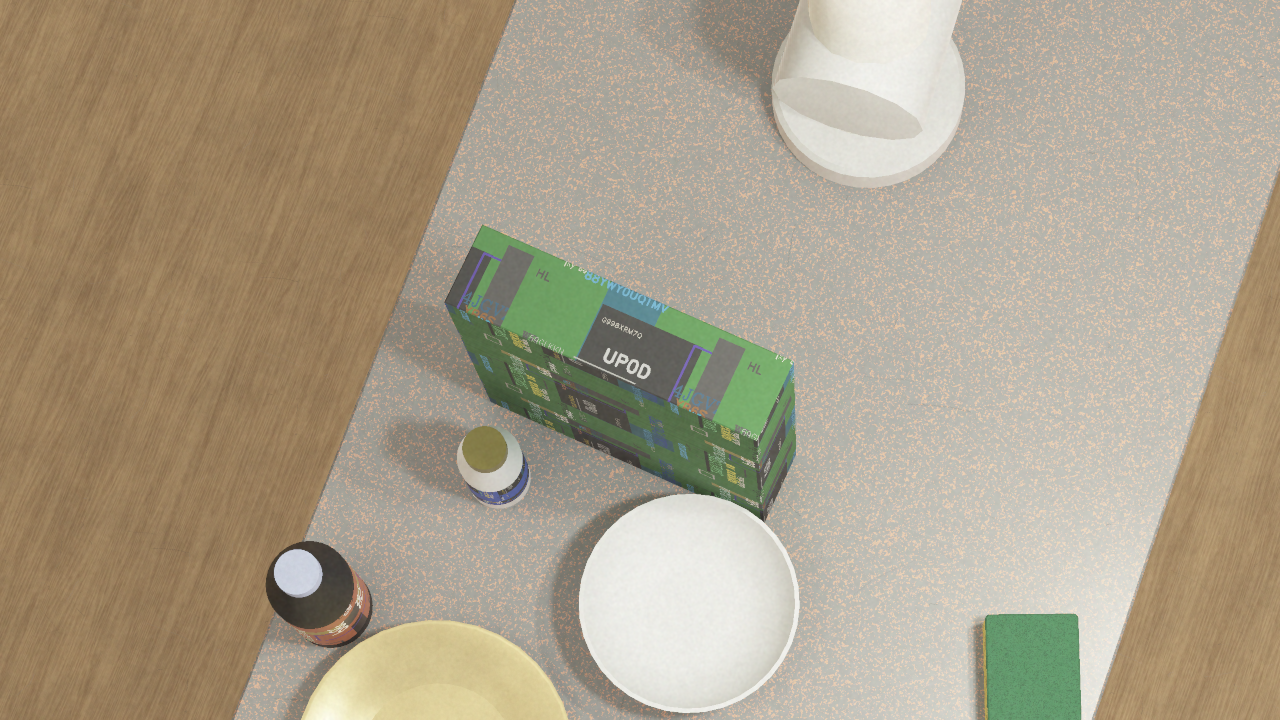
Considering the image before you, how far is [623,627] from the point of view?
2205 millimetres

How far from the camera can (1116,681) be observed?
122.85 inches

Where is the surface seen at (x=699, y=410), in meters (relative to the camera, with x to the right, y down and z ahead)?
(0.037, 0.031, 1.945)

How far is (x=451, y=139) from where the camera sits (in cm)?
328.2

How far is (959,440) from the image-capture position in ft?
7.326

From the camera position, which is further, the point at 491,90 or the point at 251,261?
the point at 251,261

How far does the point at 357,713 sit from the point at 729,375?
0.429 meters

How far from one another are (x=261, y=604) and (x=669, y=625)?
41.49 inches

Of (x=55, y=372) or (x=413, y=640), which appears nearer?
(x=413, y=640)

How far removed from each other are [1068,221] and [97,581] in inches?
51.41

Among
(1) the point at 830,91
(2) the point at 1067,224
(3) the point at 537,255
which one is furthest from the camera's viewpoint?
(2) the point at 1067,224

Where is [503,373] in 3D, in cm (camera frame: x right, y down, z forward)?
(-9.1, 0.9, 211.9)

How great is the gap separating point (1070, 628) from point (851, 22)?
0.453 meters

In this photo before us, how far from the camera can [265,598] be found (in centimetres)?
318.4

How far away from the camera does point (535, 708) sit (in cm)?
219.1

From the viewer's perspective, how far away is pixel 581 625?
217.1 centimetres

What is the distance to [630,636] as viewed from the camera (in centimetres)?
220.5
